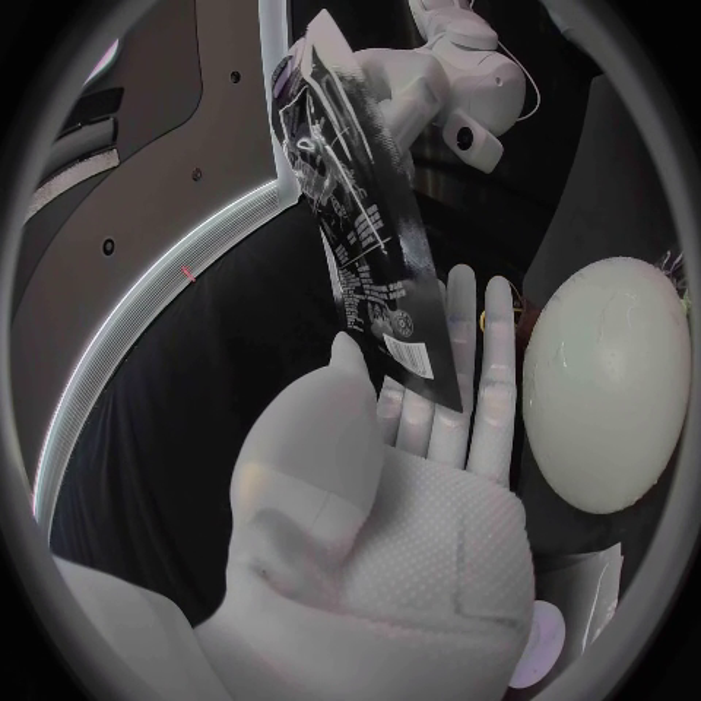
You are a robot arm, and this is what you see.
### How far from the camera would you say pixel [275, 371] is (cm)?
75.3 cm

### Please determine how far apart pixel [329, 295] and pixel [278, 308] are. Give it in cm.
25.2 cm

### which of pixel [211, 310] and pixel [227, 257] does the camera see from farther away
pixel [227, 257]

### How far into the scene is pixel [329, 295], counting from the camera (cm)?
92.2 cm

